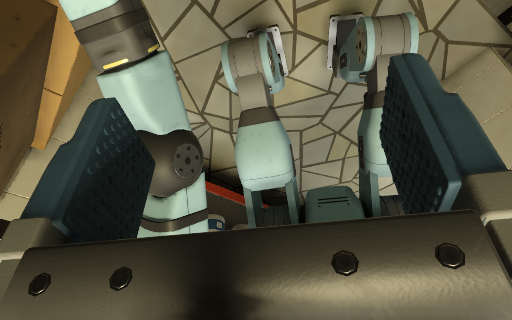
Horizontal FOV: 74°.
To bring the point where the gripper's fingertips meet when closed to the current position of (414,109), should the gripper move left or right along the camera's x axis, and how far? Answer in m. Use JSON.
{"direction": "right", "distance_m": 0.044}

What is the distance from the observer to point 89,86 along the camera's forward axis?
118.7 cm

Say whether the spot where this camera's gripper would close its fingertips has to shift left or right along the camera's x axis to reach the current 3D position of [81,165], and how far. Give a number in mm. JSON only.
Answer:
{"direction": "left", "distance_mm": 52}

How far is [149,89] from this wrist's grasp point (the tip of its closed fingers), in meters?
0.297

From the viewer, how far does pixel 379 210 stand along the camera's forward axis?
0.812m

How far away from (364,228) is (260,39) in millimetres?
818

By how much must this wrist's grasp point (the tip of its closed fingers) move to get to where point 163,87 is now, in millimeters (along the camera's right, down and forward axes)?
(-110, -71, 278)

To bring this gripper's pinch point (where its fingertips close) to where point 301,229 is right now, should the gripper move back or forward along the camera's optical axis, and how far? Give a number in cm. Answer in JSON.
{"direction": "back", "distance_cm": 6.3}

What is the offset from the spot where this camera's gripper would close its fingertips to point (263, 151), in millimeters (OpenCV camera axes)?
(18, -4, 682)

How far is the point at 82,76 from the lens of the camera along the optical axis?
1.059 metres

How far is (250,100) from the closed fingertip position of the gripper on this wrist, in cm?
73.0

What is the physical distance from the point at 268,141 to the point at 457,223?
0.753 metres

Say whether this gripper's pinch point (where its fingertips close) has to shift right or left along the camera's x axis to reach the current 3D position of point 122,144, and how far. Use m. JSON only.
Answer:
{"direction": "left", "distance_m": 0.048}

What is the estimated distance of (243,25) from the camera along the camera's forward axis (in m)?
1.287

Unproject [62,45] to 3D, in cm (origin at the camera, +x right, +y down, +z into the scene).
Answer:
(-39.2, -23.2, 69.1)

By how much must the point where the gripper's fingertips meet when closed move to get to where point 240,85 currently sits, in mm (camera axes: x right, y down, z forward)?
(-38, -169, 716)

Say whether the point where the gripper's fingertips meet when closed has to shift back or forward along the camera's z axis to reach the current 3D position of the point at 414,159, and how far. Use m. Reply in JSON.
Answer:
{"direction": "back", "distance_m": 0.033}

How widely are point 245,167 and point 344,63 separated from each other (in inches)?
18.37

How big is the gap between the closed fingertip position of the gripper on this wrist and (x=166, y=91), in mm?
308

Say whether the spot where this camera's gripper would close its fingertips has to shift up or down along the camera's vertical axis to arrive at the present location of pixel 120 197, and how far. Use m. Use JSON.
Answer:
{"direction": "down", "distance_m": 0.029}
